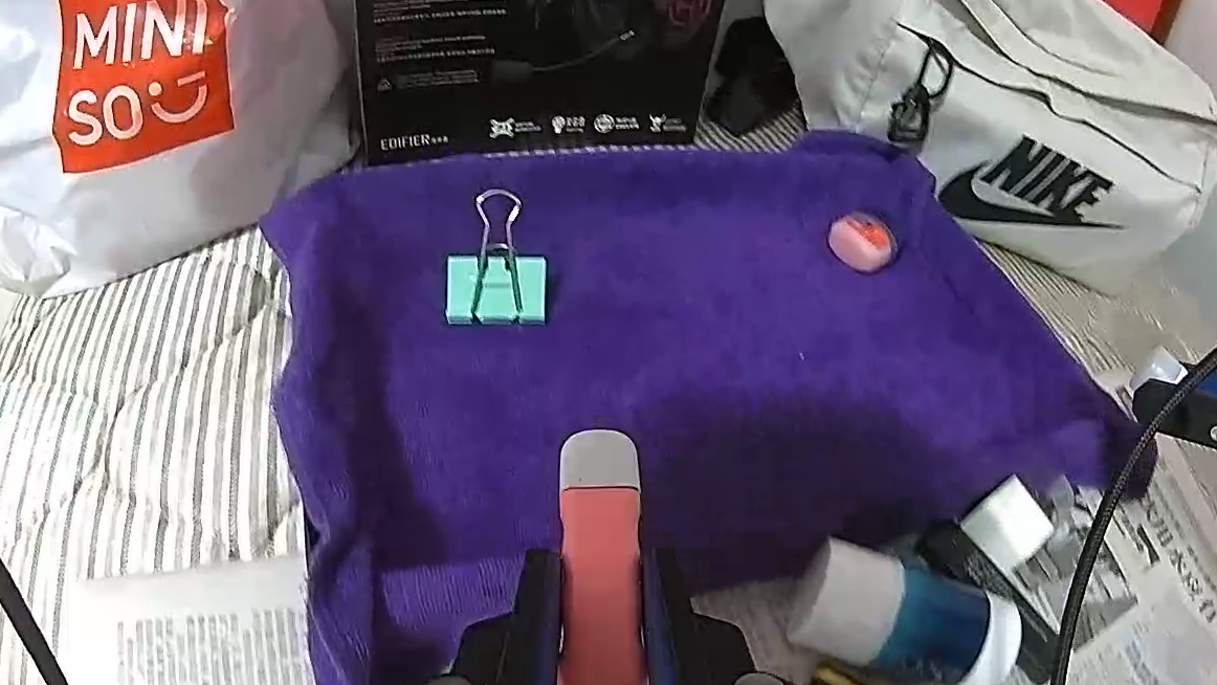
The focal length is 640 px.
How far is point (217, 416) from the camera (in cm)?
23.0
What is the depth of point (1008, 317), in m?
0.284
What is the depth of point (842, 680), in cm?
18.0
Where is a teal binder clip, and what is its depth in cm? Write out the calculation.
Pixel: (489, 288)
Endpoints: (448, 256), (541, 256)
Apparent size = 541 - 448 = 93 px
Real size ≈ 3.9 cm
Depth = focal length * real size / apparent size = 640 * 3.9 / 93 = 26.8 cm
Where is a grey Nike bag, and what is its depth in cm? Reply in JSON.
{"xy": [1065, 137], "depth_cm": 29.6}
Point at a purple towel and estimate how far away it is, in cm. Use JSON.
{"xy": [792, 397], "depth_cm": 26.0}
